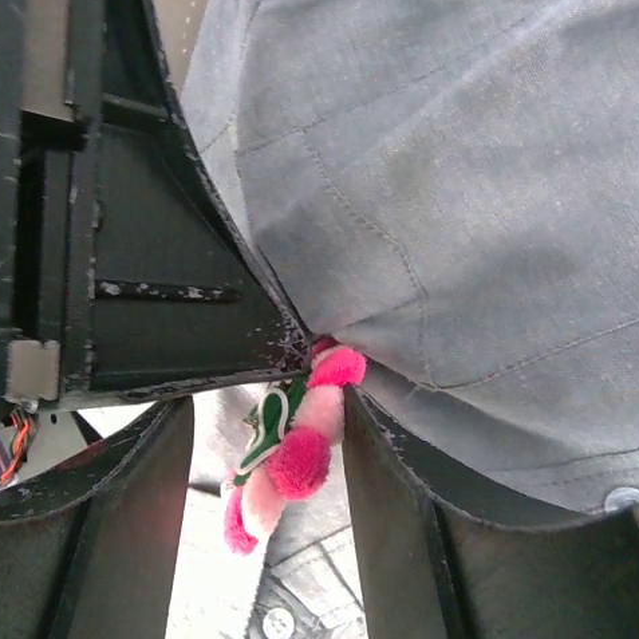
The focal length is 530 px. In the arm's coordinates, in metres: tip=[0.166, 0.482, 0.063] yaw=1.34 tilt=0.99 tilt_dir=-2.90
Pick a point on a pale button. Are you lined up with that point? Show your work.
Pale button: at (620, 494)
Spot straight below the gripper: (288, 388)
Error right in the image: about 0.085 m
Error up in the image: about -0.026 m
Image right, in the arm's axes = (cos(yaw), sin(yaw)) = (cos(1.34), sin(1.34)) = (0.229, 0.973)
Image up, in the arm's axes = (-sin(yaw), cos(yaw)) = (-0.973, 0.229)
Move = error right * image right + error up * image up = 0.085 * (0.229, 0.973) + (-0.026) * (-0.973, 0.229) = (0.045, 0.077) m
New position = tip + move = (0.166, 0.482) + (0.045, 0.077) = (0.211, 0.559) m
Distance to move = sqrt(0.045^2 + 0.077^2) = 0.089 m
Lined up (within 0.02 m)? 0.089 >= 0.02, so no
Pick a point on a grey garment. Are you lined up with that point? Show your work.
Grey garment: at (465, 180)
Spot straight below the gripper: (288, 388)
Error right in the image: about 0.045 m
Error up in the image: about 0.061 m
Image right, in the arm's axes = (cos(yaw), sin(yaw)) = (cos(1.34), sin(1.34)) = (0.229, 0.973)
Image up, in the arm's axes = (-sin(yaw), cos(yaw)) = (-0.973, 0.229)
Move = error right * image right + error up * image up = 0.045 * (0.229, 0.973) + 0.061 * (-0.973, 0.229) = (-0.049, 0.058) m
New position = tip + move = (0.166, 0.482) + (-0.049, 0.058) = (0.117, 0.540) m
Distance to move = sqrt((-0.049)^2 + 0.058^2) = 0.076 m
Lined up (within 0.02 m)? 0.076 >= 0.02, so no
